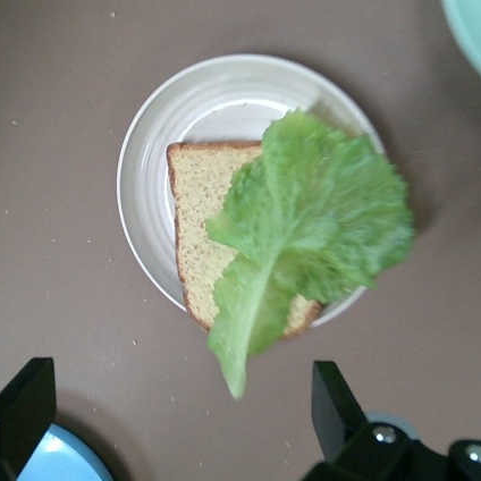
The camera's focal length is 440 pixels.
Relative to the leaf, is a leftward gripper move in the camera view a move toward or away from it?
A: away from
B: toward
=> A
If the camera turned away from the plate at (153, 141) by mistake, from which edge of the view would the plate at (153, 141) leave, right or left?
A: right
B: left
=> B
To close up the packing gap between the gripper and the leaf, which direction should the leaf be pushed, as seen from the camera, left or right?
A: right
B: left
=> B
